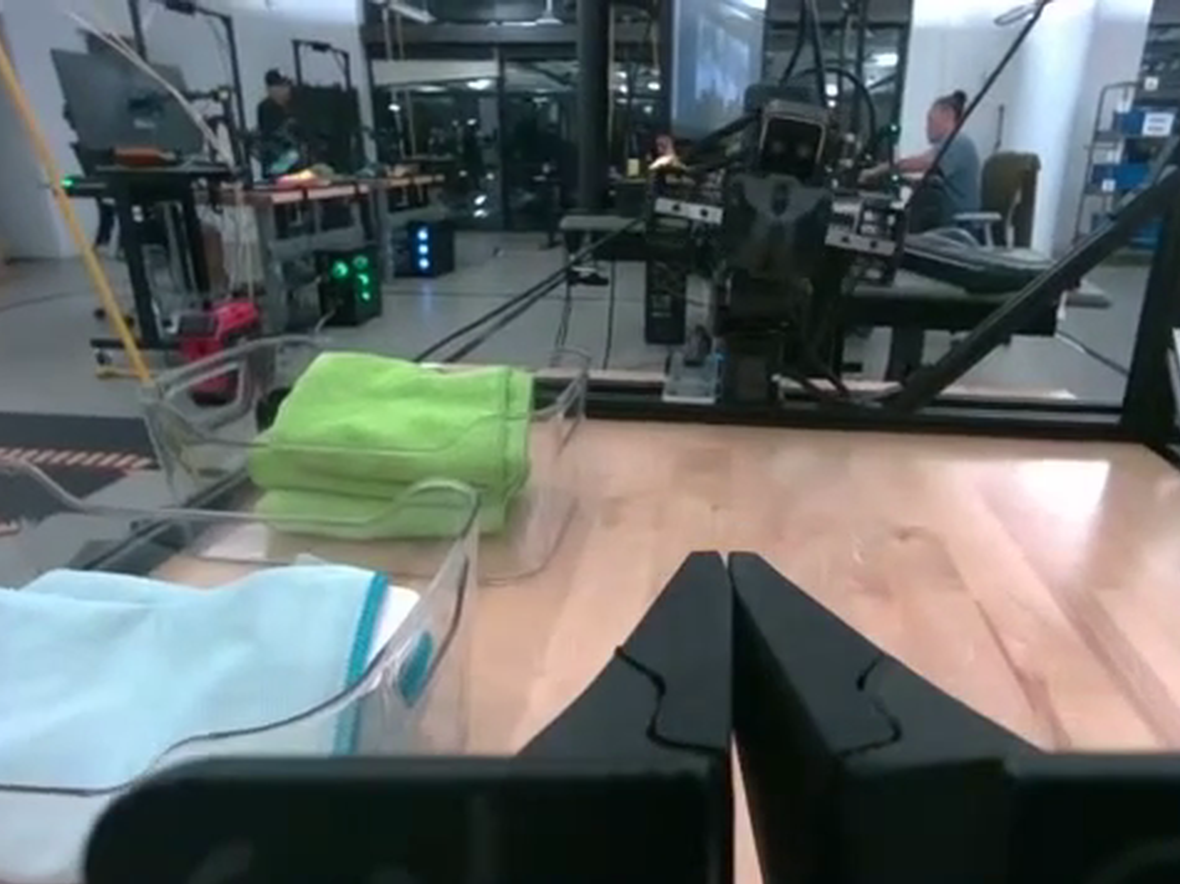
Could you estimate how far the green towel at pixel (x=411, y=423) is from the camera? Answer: 50.7 cm
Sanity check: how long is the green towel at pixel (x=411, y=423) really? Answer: 15.7 cm
